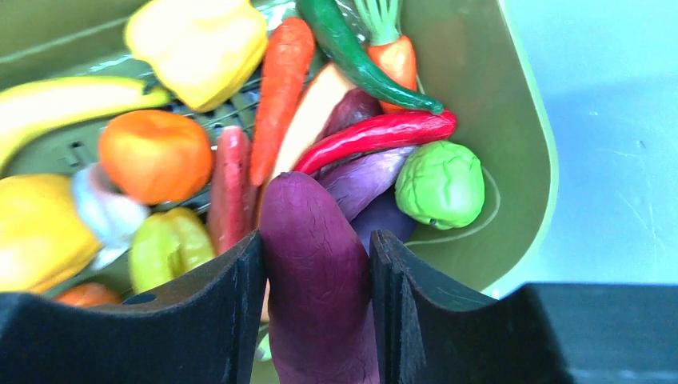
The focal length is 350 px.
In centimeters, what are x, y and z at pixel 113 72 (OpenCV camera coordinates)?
(-17.6, -9.6, 26.7)

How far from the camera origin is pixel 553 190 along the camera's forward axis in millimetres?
226

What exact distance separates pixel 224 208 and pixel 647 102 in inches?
13.22

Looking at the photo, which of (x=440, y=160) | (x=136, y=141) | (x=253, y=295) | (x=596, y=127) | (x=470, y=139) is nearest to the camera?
(x=253, y=295)

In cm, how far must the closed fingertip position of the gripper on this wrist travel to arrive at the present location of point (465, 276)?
13.2

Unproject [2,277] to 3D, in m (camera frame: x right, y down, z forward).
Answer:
(-0.185, 0.045, 0.189)

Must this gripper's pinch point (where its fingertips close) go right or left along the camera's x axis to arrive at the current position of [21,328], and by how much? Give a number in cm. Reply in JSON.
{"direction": "left", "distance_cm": 2.2}

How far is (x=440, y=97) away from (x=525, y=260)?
14.4cm

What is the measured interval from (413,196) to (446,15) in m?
0.130

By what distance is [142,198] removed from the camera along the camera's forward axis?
236 millimetres

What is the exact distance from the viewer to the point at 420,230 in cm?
30.3

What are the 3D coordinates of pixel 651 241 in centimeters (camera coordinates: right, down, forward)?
(25.9, 3.8, 28.4)

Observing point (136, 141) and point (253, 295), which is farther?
point (136, 141)

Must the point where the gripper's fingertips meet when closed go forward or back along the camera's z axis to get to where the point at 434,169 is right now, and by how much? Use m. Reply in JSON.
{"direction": "forward", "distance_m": 0.104}

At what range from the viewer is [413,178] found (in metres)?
0.260

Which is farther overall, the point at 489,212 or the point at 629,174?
the point at 629,174

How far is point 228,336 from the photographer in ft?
0.277

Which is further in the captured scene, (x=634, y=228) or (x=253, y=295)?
(x=634, y=228)

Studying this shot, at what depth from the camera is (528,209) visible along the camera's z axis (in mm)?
235

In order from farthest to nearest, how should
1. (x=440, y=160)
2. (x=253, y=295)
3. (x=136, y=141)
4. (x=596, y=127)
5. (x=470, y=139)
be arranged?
1. (x=596, y=127)
2. (x=470, y=139)
3. (x=440, y=160)
4. (x=136, y=141)
5. (x=253, y=295)

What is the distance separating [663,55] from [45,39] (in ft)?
1.412

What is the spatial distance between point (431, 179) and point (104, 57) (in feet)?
0.863

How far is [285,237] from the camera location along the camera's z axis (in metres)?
0.126

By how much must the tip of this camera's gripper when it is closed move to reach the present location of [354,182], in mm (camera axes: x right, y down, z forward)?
(20, -27, 116)

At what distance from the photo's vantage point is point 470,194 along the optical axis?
25.2 centimetres

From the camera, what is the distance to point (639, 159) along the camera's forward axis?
282 millimetres

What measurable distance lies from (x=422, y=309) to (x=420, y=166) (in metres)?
0.202
